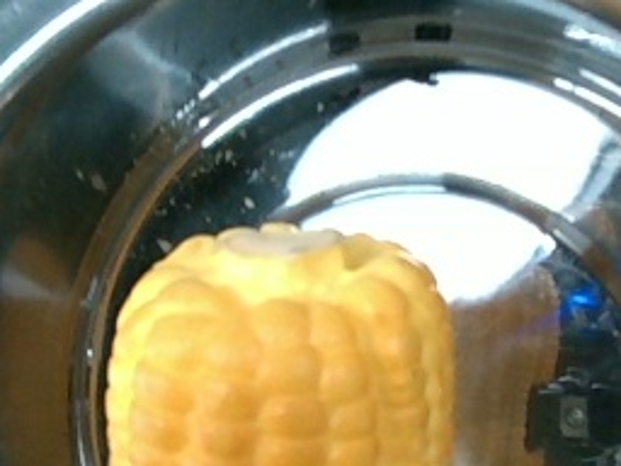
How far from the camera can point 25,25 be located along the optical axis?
180 millimetres

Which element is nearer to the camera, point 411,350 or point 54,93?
point 411,350

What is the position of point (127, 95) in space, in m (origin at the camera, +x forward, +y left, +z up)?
(0.206, 0.039, 0.029)

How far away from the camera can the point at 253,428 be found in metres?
0.113

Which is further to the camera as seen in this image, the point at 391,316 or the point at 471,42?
the point at 471,42

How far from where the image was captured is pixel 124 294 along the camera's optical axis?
241 millimetres

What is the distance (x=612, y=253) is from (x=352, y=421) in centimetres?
13.2

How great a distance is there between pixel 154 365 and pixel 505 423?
149 mm

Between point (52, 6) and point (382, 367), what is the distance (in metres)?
0.101

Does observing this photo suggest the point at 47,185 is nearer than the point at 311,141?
Yes

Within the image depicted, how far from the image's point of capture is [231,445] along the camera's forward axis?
0.113 m

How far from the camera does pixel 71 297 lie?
9.32 inches

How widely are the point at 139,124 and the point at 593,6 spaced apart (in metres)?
0.108

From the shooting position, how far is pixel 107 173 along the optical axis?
22.2 cm

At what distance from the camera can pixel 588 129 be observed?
0.217m

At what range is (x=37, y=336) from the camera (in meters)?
0.233

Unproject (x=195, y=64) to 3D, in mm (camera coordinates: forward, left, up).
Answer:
(206, 25, 36)

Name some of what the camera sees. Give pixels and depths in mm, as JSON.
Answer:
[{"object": "cob", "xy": [280, 421], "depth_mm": 112}]
